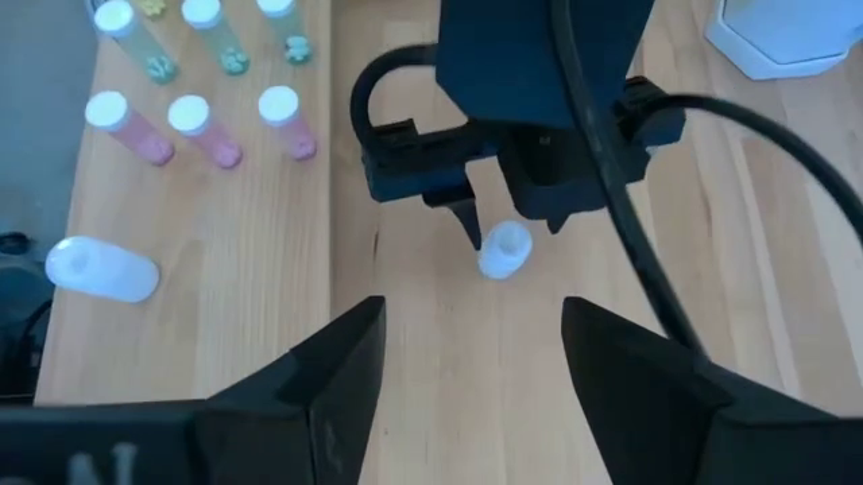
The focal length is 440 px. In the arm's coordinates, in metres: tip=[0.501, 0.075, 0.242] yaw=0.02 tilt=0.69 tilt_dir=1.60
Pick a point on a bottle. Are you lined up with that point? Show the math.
Bottle: at (506, 252)
Where the gripper would land if it went straight down: (447, 365)
Offset right in the picture ~ 0.042 m
Offset up in the picture ~ 0.076 m
Picture right, in the arm's axes = (cos(yaw), sin(yaw)) = (cos(0.02), sin(0.02)) = (1.000, 0.020)
Picture up, in the arm's axes = (-sin(yaw), cos(yaw)) = (-0.020, 1.000)
Move = offset right * picture right + offset up * picture up = 0.042 * (1.000, 0.020) + 0.076 * (-0.020, 1.000) = (0.040, 0.077) m
Target = tip + move = (0.501, 0.075) + (0.040, 0.077) = (0.541, 0.152) m
Distance to move = sqrt(0.040**2 + 0.077**2) = 0.087 m
Lined up (within 0.02 m)? 0.087 >= 0.02, so no
